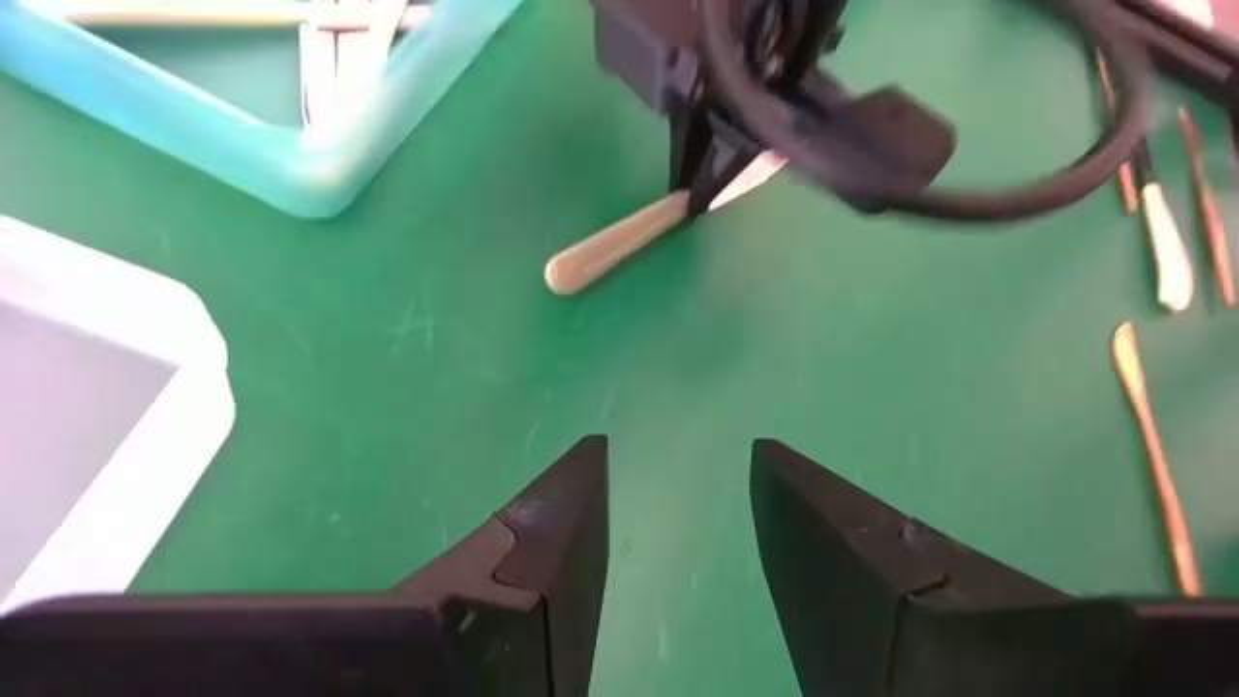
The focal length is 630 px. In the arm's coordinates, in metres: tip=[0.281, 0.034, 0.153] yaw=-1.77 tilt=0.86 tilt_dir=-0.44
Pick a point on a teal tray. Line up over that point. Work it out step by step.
Teal tray: pixel (148, 86)
Spot straight below the gripper: (544, 584)
Offset right in the image ≈ -0.164 m
Offset up in the image ≈ 0.158 m
Image right, in the arm's axes = (cos(yaw), sin(yaw)) = (cos(-1.77), sin(-1.77)) = (-0.198, -0.980)
Image up, in the arm's axes = (-sin(yaw), cos(yaw)) = (0.980, -0.198)
Move = offset right × image right + offset up × image up = -0.164 × (-0.198, -0.980) + 0.158 × (0.980, -0.198) = (0.187, 0.129) m
Goal = tip + move = (0.281, 0.034) + (0.187, 0.129) = (0.468, 0.163) m
Length of the move = √(0.187² + 0.129²) = 0.227 m
Lined up already (within 0.02 m)? 0.227 ≥ 0.02, so no
